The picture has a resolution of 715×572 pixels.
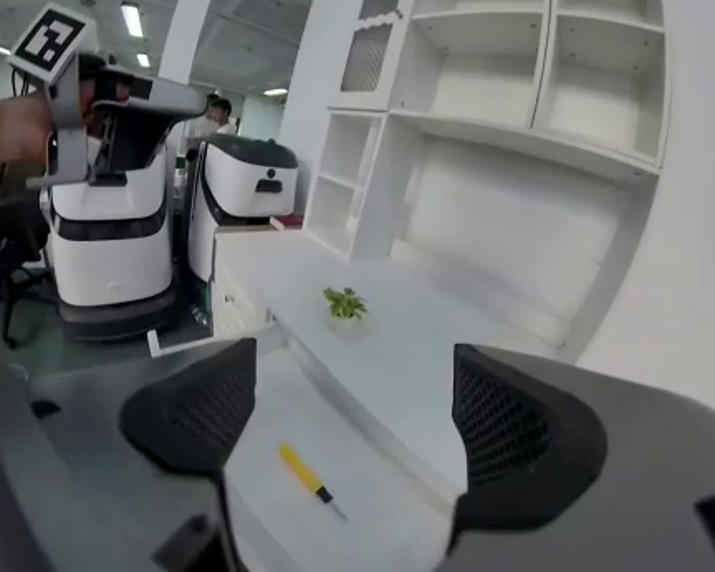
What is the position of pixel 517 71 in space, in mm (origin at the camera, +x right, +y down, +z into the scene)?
(515, -631, 511)

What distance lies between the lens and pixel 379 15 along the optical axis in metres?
0.504

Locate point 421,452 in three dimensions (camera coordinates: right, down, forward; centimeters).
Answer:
(8.9, 24.0, 33.6)

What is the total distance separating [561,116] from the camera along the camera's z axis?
1.592 feet

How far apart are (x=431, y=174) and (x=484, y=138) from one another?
0.295 m

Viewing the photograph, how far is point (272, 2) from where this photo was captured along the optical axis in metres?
1.362

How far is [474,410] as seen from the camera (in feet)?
0.265

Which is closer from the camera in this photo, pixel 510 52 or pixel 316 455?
pixel 316 455

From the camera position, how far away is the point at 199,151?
43.44 inches

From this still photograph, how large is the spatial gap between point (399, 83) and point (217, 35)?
149.00 inches

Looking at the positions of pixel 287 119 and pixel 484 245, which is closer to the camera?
pixel 484 245

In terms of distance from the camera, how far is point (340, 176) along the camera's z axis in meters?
0.949

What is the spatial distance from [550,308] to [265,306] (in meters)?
0.806

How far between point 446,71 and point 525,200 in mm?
543

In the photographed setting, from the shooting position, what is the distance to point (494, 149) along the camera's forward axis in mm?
681

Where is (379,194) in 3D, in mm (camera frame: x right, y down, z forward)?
(75, -299, 773)

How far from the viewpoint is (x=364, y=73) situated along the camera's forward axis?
0.609 m

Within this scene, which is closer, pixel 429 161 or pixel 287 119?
pixel 429 161

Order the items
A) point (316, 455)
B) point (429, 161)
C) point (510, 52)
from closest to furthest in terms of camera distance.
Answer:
point (316, 455)
point (510, 52)
point (429, 161)

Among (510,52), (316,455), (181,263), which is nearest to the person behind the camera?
(316,455)

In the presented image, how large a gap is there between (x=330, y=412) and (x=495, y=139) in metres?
0.775

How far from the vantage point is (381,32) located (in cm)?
52.4

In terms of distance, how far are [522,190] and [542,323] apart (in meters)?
0.414
